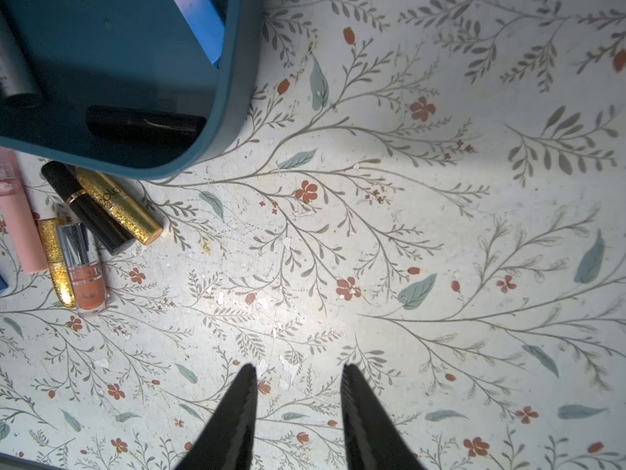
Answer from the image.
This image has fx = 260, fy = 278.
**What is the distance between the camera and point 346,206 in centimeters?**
19.2

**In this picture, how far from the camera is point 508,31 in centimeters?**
15.9

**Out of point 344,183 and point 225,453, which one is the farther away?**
point 344,183

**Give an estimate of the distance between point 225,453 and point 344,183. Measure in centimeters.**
15.8

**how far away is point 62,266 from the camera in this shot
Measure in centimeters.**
21.0

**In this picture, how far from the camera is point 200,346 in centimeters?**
23.2

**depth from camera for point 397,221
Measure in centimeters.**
19.0

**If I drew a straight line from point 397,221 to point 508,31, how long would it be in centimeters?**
12.2

